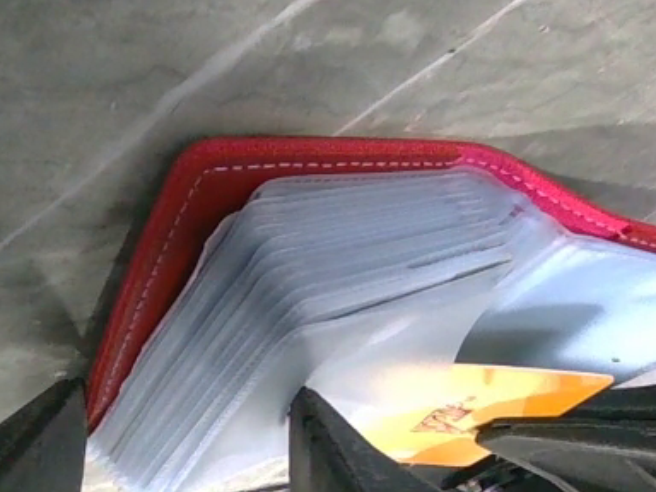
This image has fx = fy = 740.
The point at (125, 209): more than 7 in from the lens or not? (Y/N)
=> N.
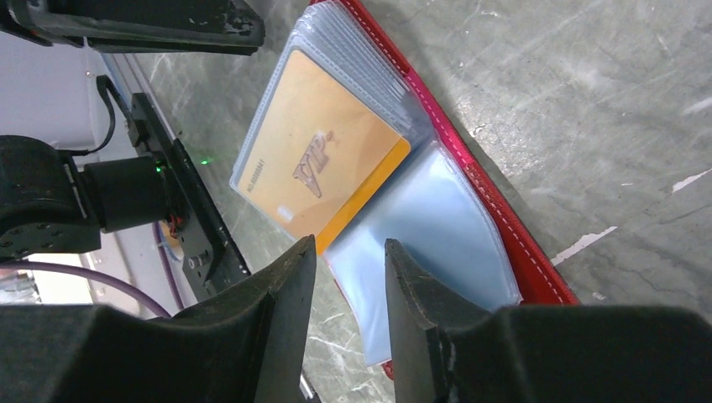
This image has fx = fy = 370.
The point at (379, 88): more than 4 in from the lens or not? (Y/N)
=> Y.
